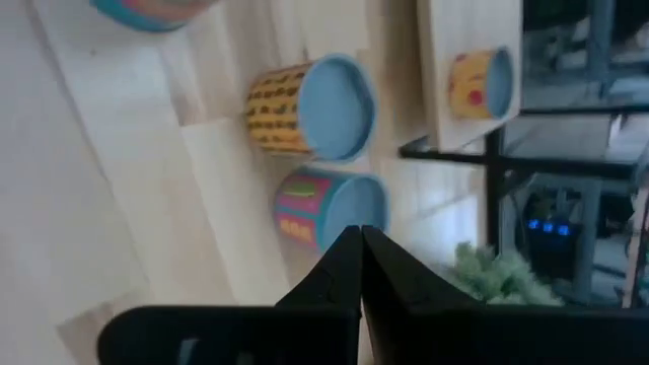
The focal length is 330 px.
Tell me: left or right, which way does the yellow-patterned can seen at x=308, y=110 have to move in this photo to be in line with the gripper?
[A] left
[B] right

[B] right

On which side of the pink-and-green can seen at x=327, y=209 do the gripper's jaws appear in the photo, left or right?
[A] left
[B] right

[B] right

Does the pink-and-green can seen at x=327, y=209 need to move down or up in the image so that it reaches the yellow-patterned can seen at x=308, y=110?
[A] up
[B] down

[A] up

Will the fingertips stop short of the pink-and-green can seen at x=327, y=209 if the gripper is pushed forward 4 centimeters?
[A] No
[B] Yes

[B] Yes

